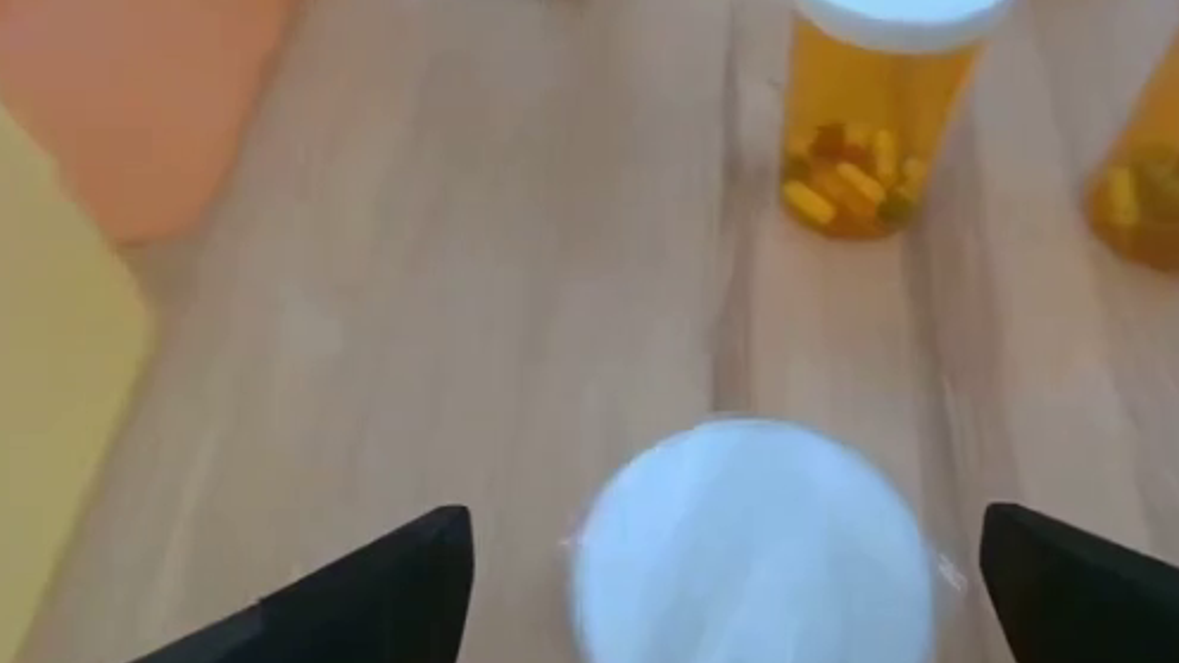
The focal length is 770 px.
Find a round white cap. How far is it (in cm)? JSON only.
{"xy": [906, 13], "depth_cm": 14.2}
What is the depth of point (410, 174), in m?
0.217
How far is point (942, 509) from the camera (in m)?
0.164
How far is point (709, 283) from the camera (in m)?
0.195
